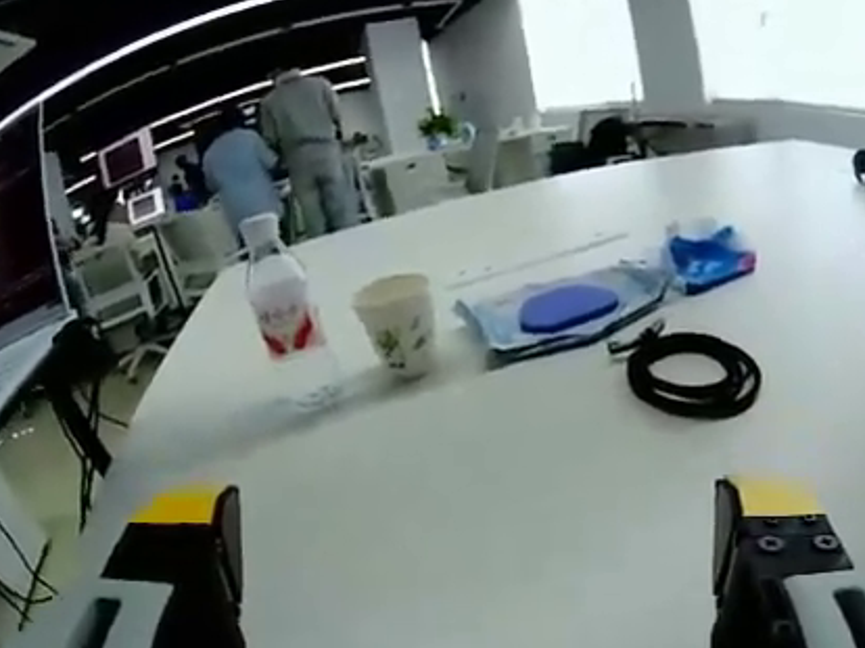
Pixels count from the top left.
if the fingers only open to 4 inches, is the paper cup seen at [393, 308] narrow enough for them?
yes
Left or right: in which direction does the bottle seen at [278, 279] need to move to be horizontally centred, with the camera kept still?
right
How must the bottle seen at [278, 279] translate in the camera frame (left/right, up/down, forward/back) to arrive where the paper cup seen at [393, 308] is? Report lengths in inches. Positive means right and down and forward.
(+3.6, +0.9, +1.2)
